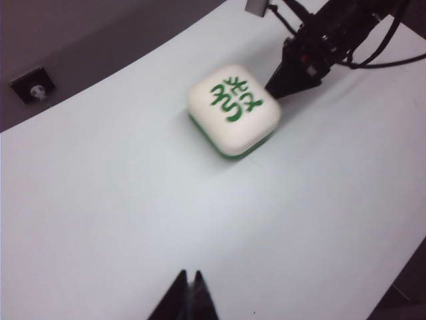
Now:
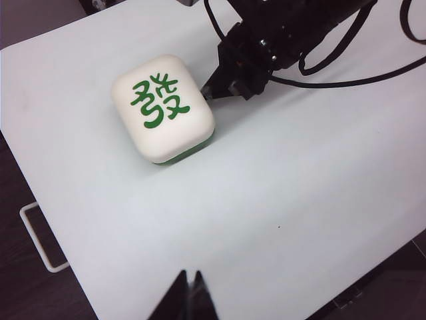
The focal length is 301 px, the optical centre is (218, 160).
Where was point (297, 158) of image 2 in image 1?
[259, 232]
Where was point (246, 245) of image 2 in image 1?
out of view
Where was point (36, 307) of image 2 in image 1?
out of view
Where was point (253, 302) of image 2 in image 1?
out of view
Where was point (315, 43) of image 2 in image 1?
moved
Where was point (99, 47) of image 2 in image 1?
[40, 150]
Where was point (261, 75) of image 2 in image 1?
moved
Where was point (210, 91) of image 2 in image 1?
moved
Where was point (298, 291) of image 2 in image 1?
out of view
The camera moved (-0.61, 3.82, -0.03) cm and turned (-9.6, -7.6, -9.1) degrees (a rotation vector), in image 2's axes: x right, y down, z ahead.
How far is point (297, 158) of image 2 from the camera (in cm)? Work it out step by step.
In image 1: (259, 232)
Lens distortion: small
Without the rotation = (259, 232) rotated by (9.6, 7.6, 9.1) degrees = (291, 190)
Parallax in y = 190 - 158 = 32 px
Pixels from centre = 190 - 160 = 30 px
Depth = (focal length · move down - pixels from centre · move ahead) / parallax = (301 · 3.82 - 30 · (-0.03)) / 32 = (1149.82 - (-0.9)) / 32 = 1150.72 / 32 = 36.0 cm
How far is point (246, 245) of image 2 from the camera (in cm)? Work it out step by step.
In image 1: out of view, so can't triangulate
Estimated depth ≈ 33.2 cm
